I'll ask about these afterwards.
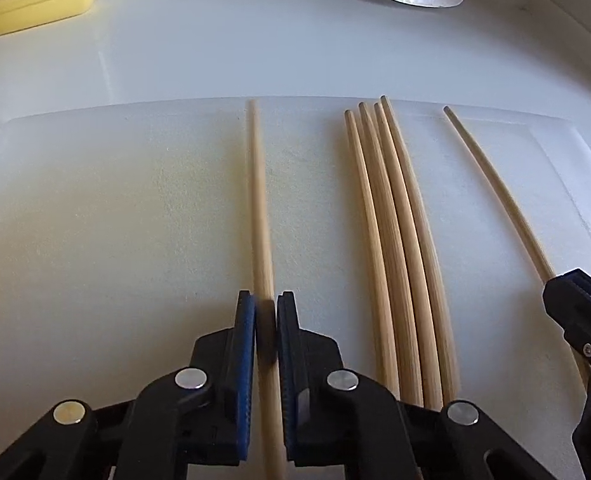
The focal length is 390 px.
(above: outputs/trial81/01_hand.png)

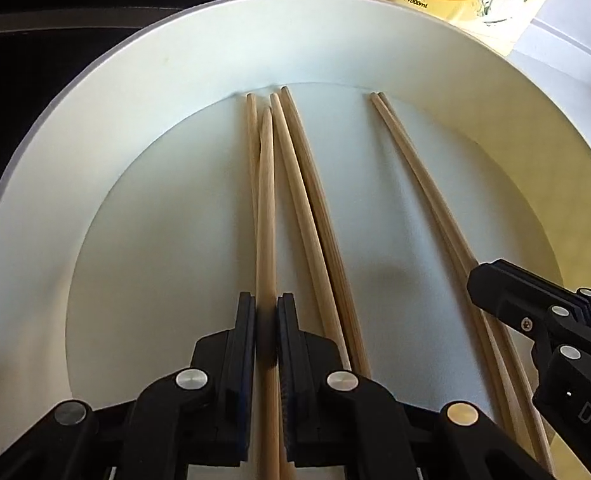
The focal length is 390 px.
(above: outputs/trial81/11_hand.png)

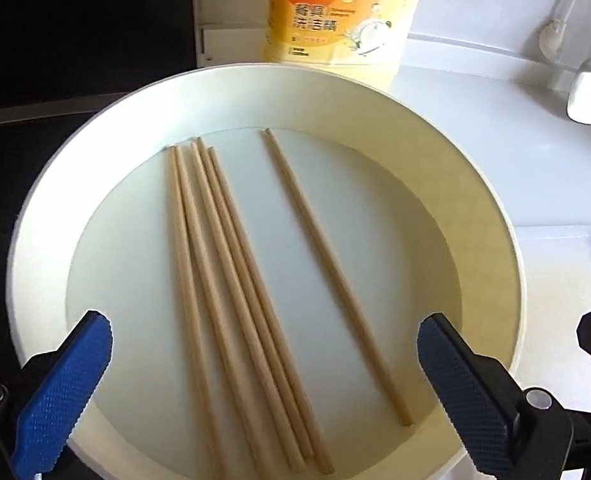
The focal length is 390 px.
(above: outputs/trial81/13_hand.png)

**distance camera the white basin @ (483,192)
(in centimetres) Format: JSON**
{"value_cm": 23.1}

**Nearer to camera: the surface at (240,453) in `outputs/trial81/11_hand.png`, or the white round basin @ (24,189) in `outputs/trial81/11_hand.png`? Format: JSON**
{"value": "surface at (240,453) in `outputs/trial81/11_hand.png`"}

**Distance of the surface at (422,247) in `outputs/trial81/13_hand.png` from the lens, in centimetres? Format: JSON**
{"value_cm": 26.6}

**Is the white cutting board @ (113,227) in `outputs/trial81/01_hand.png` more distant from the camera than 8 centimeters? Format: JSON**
{"value": true}

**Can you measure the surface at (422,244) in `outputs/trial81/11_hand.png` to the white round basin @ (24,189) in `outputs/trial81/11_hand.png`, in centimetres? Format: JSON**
{"value_cm": 16.8}

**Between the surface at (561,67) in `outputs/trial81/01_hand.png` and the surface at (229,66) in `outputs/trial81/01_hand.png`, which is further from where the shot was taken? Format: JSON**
{"value": "surface at (561,67) in `outputs/trial81/01_hand.png`"}

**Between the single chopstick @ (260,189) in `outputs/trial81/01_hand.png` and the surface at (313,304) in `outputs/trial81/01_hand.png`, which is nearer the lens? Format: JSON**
{"value": "surface at (313,304) in `outputs/trial81/01_hand.png`"}

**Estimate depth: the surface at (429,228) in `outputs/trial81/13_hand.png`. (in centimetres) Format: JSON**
{"value_cm": 27.5}

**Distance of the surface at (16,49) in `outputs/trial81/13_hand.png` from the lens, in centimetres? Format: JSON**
{"value_cm": 25.9}

